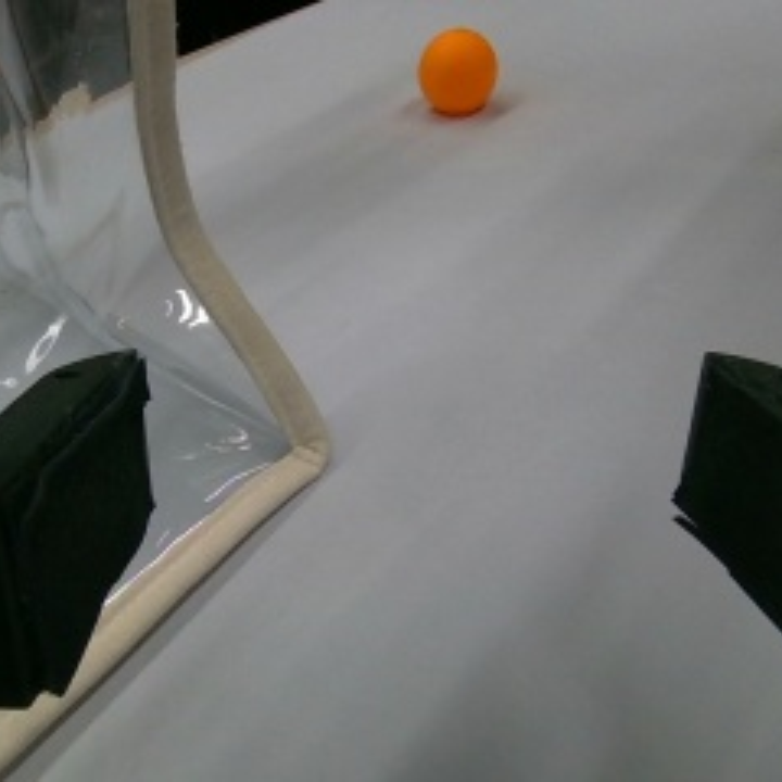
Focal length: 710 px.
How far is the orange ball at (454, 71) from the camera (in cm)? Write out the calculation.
Real size ~ 3.9 cm
Edge pixels: (418, 71), (496, 71)
Size in the image = 496 - 418 = 78 px
Depth = focal length * real size / size in the image = 710 * 3.9 / 78 = 35.5 cm
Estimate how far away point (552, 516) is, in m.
0.172
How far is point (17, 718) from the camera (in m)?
0.142
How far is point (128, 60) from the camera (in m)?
0.142
